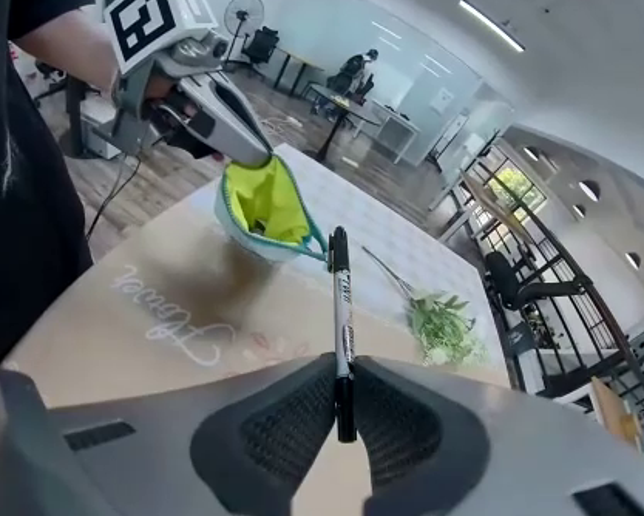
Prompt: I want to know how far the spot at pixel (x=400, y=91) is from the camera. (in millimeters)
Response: 3926 millimeters

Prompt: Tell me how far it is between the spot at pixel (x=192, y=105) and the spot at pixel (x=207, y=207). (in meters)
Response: 0.273 meters

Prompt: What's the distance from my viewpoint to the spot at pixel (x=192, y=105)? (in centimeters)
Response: 15.6 centimeters

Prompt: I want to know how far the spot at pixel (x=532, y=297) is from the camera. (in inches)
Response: 64.6 inches

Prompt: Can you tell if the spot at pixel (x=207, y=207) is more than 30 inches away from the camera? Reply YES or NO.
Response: NO

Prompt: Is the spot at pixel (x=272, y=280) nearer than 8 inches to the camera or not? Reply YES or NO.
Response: NO

